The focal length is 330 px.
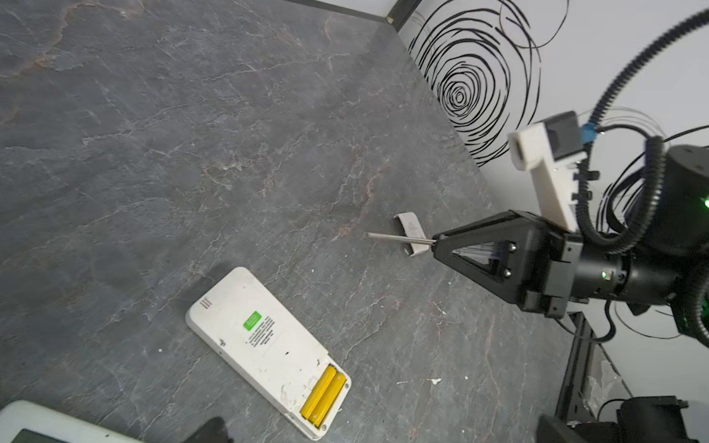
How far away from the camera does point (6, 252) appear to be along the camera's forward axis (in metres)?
0.213

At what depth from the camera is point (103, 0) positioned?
1.090ft

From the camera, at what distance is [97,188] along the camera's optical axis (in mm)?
257

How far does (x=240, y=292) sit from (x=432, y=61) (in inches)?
26.15

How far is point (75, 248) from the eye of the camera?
232mm

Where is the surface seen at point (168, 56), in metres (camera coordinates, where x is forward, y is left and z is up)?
(0.346, 0.177, 0.148)

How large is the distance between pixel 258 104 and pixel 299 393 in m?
0.288

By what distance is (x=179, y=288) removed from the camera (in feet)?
0.837

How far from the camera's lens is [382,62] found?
0.604 meters

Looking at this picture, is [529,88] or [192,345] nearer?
[192,345]

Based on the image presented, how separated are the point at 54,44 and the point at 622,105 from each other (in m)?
0.740

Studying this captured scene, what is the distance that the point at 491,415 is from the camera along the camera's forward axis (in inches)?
14.76

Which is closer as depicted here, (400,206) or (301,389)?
(301,389)

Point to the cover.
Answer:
(410, 231)

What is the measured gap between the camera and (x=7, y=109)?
0.250 m

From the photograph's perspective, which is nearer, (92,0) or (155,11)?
(92,0)

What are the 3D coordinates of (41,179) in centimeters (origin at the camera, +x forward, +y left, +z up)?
(24.1, 20.7, 2.5)

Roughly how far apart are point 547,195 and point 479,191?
37.0 cm
